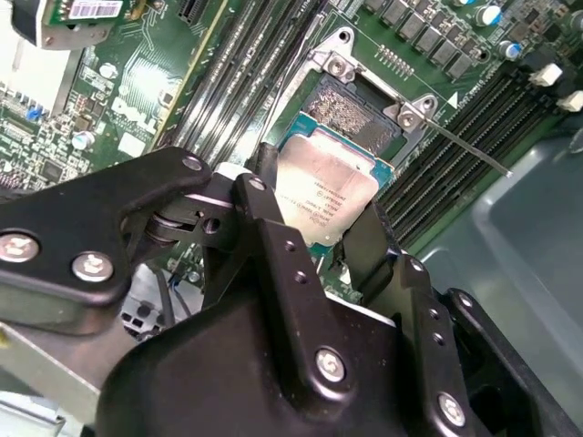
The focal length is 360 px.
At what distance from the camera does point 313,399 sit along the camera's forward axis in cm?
5.8

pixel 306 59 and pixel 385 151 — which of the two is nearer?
pixel 306 59

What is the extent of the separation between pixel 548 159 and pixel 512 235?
0.047m

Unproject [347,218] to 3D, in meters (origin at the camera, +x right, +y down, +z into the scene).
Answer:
(0.025, 0.001, 0.160)

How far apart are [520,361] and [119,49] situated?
8.52 inches

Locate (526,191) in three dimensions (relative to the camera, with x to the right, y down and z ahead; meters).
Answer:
(0.127, -0.013, 0.192)

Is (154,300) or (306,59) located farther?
(154,300)

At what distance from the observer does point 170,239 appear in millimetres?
105

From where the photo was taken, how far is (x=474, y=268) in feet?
0.633

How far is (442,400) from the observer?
7.0 cm

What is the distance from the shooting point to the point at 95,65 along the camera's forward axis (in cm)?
19.0

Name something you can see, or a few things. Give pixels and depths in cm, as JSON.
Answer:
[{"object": "dark square processor socket", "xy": [351, 113], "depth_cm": 19.3}, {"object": "thin metal lever", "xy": [465, 147], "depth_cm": 19.3}]

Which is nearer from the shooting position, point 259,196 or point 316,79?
point 259,196

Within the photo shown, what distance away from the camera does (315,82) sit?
188 millimetres

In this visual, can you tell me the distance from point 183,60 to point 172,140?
43 mm

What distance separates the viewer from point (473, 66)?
18.0 centimetres

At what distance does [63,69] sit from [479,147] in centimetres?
22.4

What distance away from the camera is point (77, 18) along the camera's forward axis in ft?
0.421
